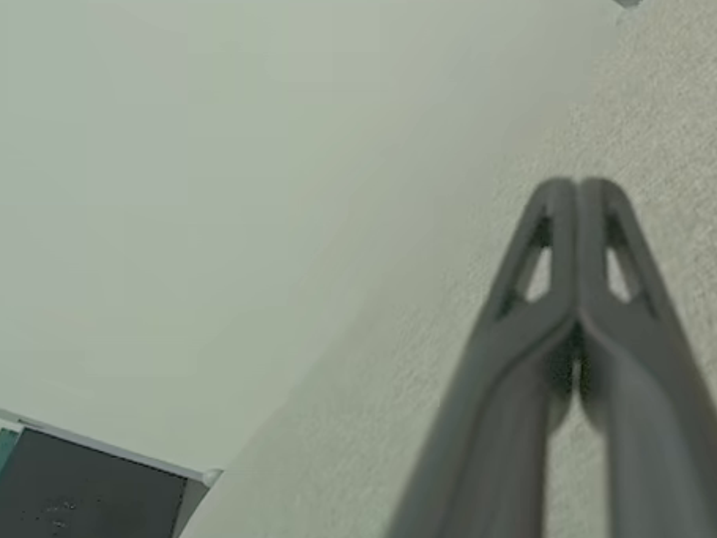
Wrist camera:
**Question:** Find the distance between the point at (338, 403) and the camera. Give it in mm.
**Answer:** approx. 515 millimetres

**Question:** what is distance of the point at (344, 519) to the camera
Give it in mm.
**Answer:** approx. 403 millimetres

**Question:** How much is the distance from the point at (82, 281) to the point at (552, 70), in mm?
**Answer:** approx. 586 millimetres

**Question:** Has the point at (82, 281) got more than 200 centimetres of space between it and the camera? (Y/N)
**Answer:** N

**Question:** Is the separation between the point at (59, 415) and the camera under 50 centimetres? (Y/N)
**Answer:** N

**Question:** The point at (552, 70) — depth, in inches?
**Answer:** approx. 27.8 inches

